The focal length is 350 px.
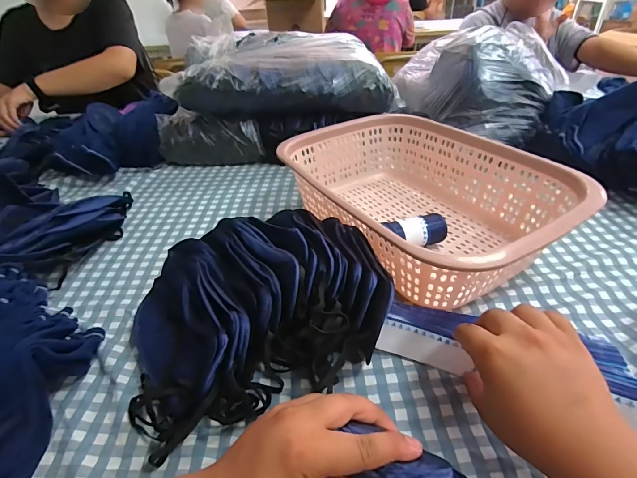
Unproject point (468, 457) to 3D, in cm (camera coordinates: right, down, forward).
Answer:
(11.7, 17.0, 27.5)

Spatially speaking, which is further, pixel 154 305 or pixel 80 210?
pixel 80 210

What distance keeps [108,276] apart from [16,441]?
0.224 m

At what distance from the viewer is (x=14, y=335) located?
0.302 metres

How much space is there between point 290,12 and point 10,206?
237.9 cm

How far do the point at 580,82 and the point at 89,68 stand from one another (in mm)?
1239

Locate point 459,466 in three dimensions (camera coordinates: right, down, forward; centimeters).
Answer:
(10.8, 17.5, 27.2)

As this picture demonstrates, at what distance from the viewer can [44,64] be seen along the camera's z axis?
1113mm

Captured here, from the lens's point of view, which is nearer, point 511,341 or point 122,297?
point 511,341

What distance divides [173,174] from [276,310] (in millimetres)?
526

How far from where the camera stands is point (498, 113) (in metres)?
0.627

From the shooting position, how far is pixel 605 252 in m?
0.462

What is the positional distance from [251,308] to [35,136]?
0.778 m

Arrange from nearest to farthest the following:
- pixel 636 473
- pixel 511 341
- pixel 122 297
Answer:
1. pixel 636 473
2. pixel 511 341
3. pixel 122 297

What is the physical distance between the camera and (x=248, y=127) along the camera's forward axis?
701 millimetres

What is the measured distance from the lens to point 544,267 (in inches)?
17.62

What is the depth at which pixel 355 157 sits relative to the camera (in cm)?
62.6

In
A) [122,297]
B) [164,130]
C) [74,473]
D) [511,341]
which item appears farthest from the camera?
[164,130]

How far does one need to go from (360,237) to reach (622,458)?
0.268 metres

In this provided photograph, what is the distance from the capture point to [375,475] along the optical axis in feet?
0.720

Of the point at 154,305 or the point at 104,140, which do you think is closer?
the point at 154,305

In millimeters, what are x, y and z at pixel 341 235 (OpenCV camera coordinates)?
(26, -4, 401)

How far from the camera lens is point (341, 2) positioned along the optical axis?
2.064m
